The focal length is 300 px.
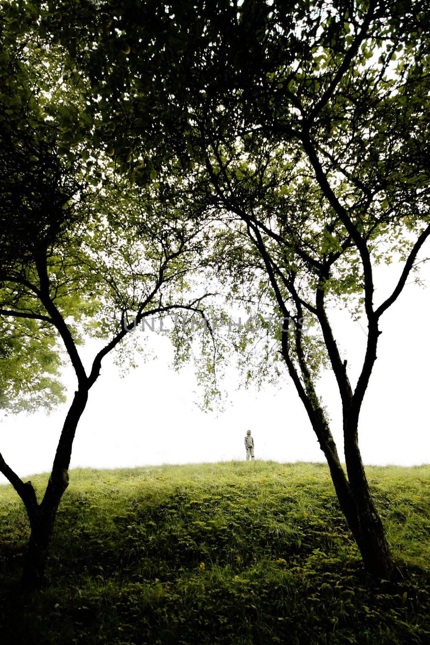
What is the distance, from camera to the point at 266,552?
691cm

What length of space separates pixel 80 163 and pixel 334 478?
846 cm

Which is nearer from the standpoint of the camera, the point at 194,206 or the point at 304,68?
the point at 304,68

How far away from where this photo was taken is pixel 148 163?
13.7 ft

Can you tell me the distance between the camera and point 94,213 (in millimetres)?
7449

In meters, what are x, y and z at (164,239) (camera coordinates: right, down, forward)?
(-1.40, -2.32, 8.34)

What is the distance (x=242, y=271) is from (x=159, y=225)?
2.70 meters

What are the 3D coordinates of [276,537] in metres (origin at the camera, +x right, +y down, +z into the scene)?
(1.51, 5.28, 7.37)

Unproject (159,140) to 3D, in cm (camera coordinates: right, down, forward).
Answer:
(-73, -238, 393)

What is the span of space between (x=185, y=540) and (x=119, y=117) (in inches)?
343

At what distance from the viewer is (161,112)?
391cm

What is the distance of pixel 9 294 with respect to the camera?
325 inches

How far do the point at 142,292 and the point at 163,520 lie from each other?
6.61 m

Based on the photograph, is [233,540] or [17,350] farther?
[17,350]

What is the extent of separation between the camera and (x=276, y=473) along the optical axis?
1224cm

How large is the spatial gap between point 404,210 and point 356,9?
12.5 feet

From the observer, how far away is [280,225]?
7.25m

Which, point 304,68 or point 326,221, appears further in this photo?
point 326,221

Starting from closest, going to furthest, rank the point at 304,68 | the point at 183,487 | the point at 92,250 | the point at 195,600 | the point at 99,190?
the point at 304,68
the point at 195,600
the point at 99,190
the point at 92,250
the point at 183,487

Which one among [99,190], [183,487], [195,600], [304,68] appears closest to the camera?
[304,68]

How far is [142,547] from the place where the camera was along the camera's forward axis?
7.21 m

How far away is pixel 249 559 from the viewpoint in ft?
22.1

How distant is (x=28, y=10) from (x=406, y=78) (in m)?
5.52
